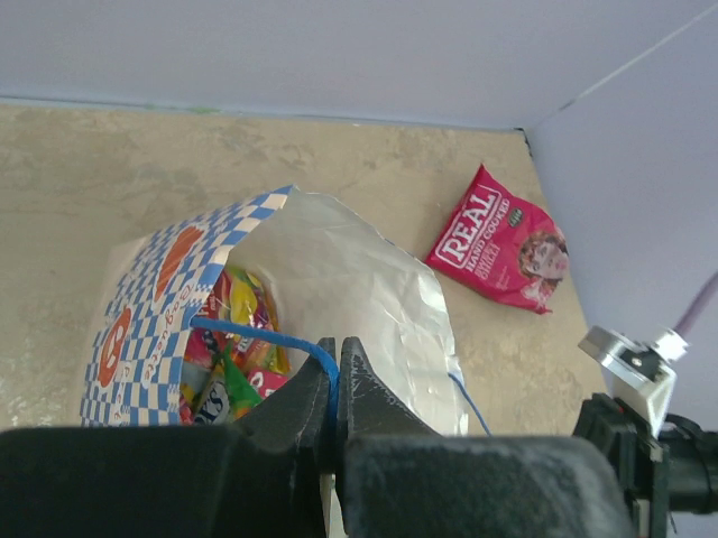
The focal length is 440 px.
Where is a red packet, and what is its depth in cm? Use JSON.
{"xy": [499, 238], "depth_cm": 67.1}
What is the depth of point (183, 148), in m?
0.532
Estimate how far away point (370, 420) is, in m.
0.079
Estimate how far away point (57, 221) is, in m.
0.444
